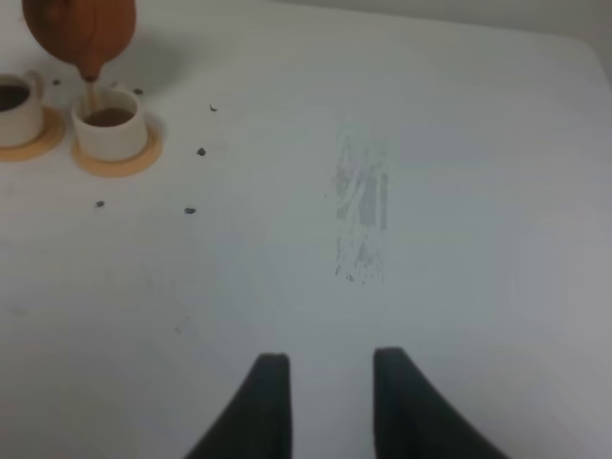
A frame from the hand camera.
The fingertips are 243 mm off the tabletop.
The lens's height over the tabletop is 353 mm.
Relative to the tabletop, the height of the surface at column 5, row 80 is 43 mm.
